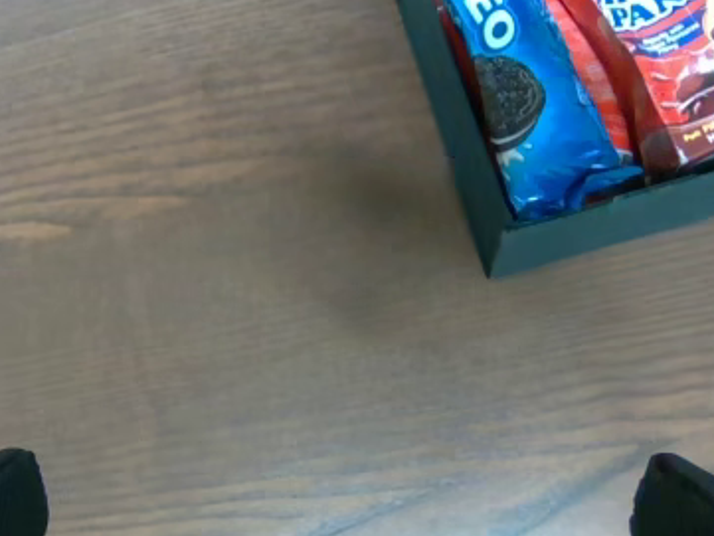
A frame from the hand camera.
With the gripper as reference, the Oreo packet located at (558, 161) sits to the right.
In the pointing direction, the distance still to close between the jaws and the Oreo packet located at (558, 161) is 170 millimeters.
